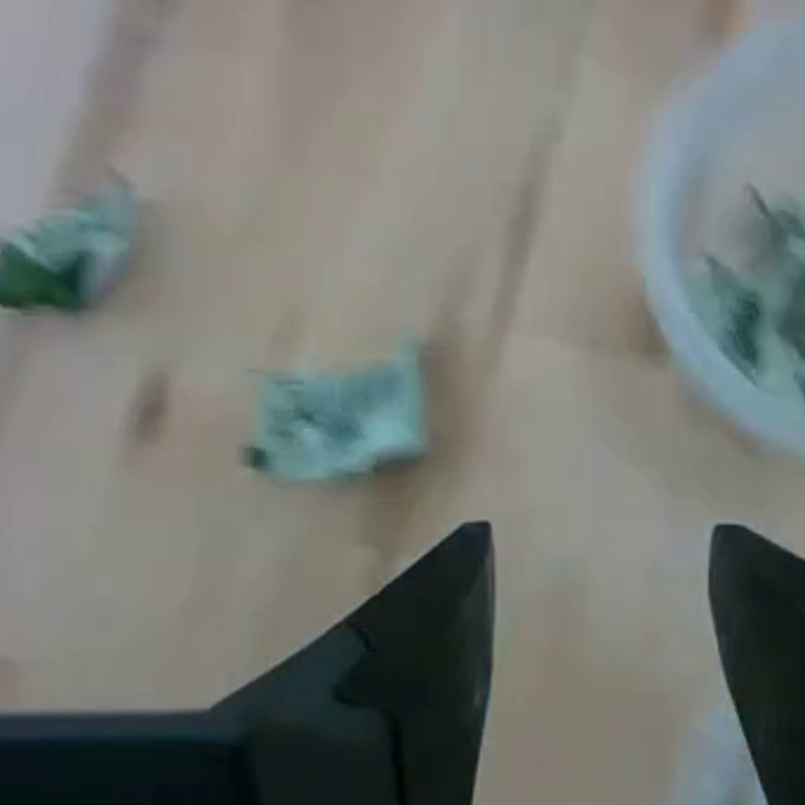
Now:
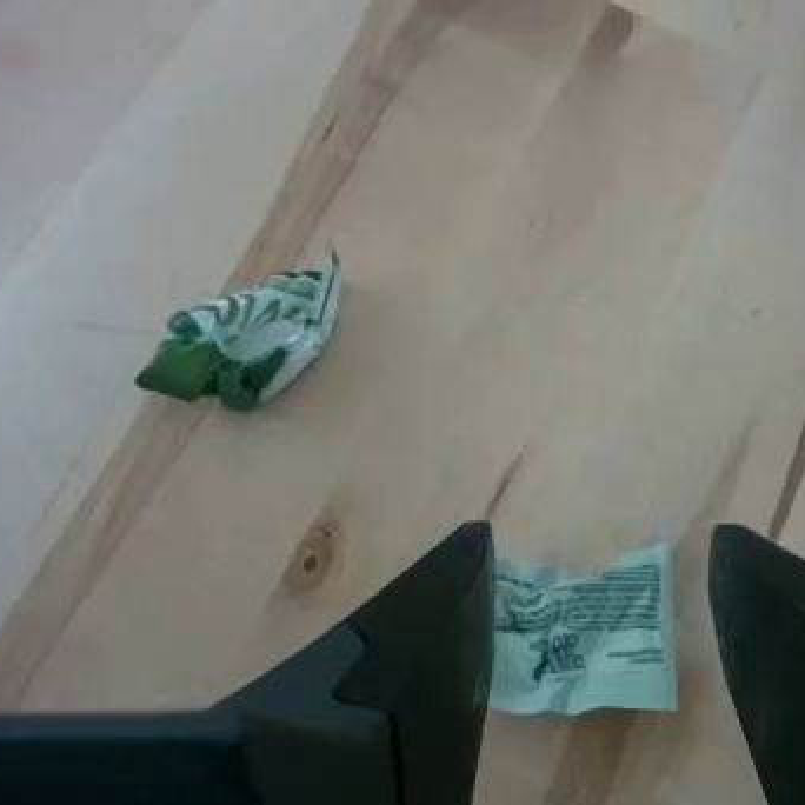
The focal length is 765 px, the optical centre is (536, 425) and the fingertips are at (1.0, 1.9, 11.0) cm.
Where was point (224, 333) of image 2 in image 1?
[43, 251]
